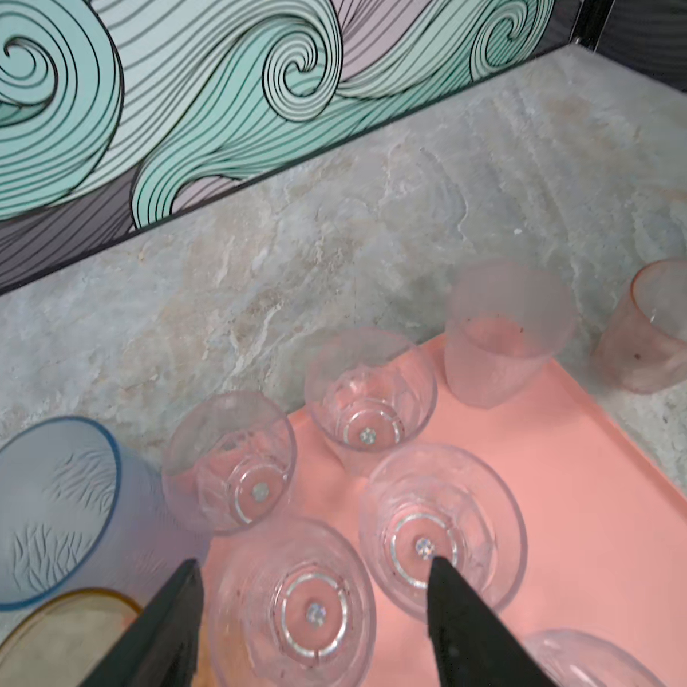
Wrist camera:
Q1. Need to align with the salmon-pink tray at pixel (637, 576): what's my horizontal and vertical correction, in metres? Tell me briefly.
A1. Slide 0.210 metres to the right and 0.149 metres down.

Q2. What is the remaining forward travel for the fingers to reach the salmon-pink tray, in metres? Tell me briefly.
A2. Something like 0.099 metres.

